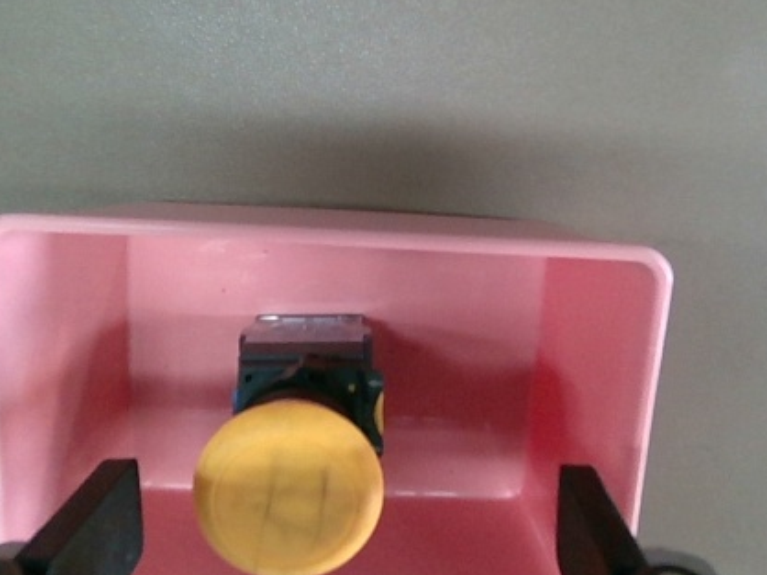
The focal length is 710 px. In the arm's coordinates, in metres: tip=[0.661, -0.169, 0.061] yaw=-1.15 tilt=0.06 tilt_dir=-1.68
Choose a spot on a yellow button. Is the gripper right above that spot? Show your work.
Yellow button: at (289, 487)
Spot straight below the gripper: (356, 482)
Offset right in the image ≈ -0.013 m
Offset up in the image ≈ 0.009 m
Image right, in the arm's axes = (cos(yaw), sin(yaw)) = (cos(-1.15), sin(-1.15)) = (0.408, -0.913)
Image up, in the arm's axes = (-sin(yaw), cos(yaw)) = (0.913, 0.408)
Move = offset right * image right + offset up * image up = -0.013 * (0.408, -0.913) + 0.009 * (0.913, 0.408) = (0.003, 0.016) m
Target = tip + move = (0.661, -0.169) + (0.003, 0.016) = (0.664, -0.153) m
Distance to move = sqrt(0.003^2 + 0.016^2) = 0.016 m
Lined up (within 0.02 m)? 0.016 < 0.02, so yes
